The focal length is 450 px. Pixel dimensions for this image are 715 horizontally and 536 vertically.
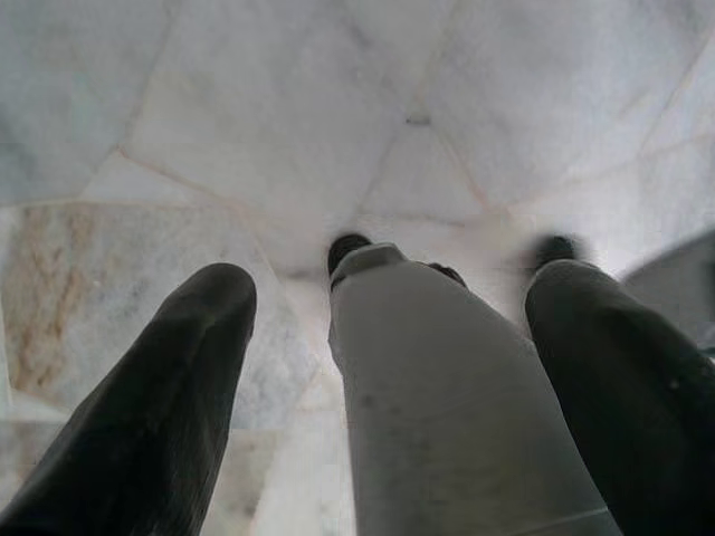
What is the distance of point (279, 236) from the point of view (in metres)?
0.587

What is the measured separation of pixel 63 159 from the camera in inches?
22.44

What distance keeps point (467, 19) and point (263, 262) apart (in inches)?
15.83

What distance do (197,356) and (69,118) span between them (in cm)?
63.7

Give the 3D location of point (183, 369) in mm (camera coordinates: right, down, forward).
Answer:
(-25, 14, 64)

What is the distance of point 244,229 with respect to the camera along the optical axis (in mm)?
584

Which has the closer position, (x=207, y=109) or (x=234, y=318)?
(x=234, y=318)

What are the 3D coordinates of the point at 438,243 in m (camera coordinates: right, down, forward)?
(0.105, -0.034, 0.592)

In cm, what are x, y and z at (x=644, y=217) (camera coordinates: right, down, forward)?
(38.2, -7.0, 59.4)

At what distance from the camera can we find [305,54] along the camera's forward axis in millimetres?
553

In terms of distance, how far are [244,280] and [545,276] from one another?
0.066 metres

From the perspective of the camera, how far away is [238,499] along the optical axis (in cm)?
64.6

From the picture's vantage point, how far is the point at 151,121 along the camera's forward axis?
564mm

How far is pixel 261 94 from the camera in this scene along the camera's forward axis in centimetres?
55.9

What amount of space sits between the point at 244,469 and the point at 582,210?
590 mm

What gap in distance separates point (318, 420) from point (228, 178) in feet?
1.158

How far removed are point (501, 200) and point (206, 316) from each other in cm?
55.8

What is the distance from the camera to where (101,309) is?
601mm

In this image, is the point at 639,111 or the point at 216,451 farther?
the point at 639,111

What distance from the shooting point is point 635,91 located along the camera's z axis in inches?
22.50

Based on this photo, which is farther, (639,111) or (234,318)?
(639,111)
